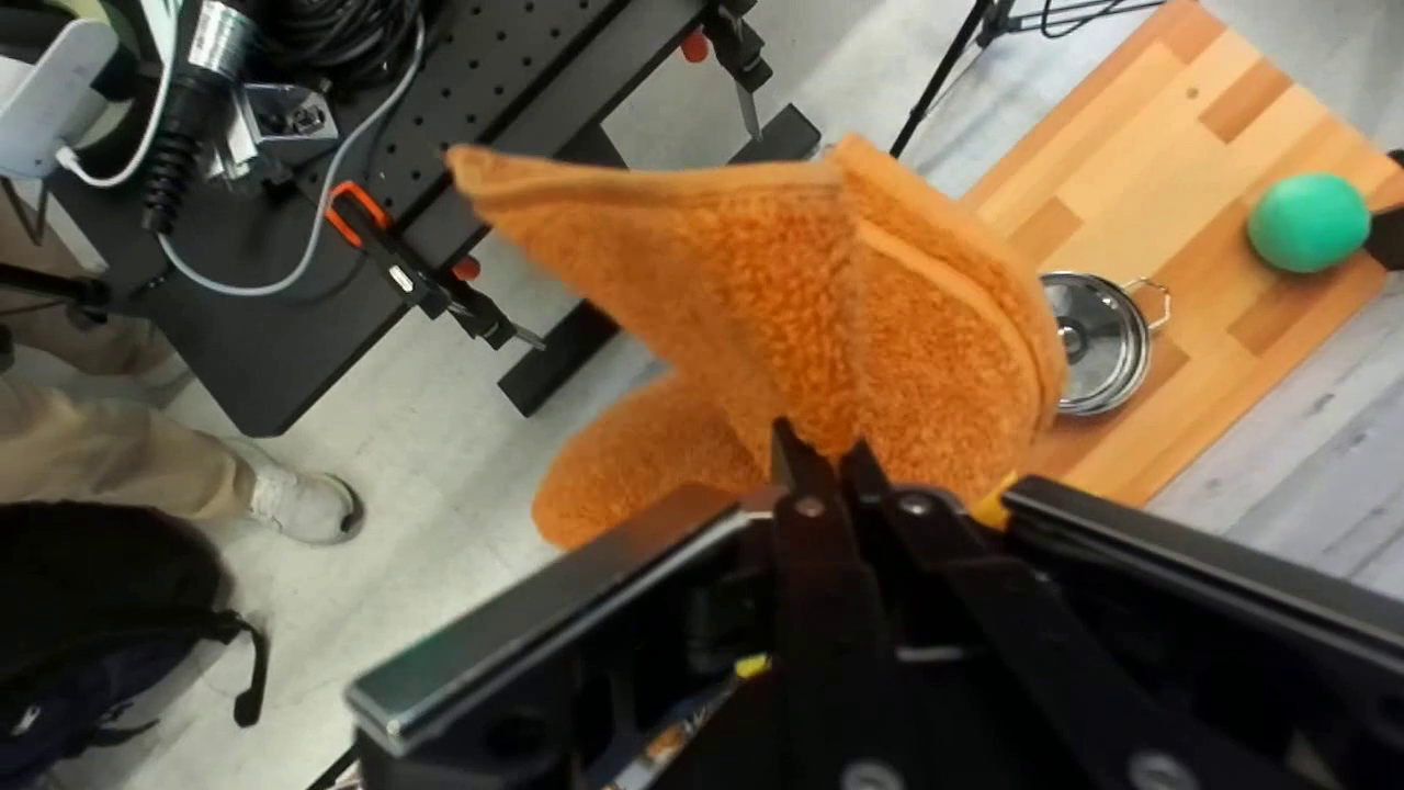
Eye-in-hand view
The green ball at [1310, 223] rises 3.7 centimeters from the tabletop.
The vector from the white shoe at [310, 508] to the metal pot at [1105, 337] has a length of 100.2 centimeters.
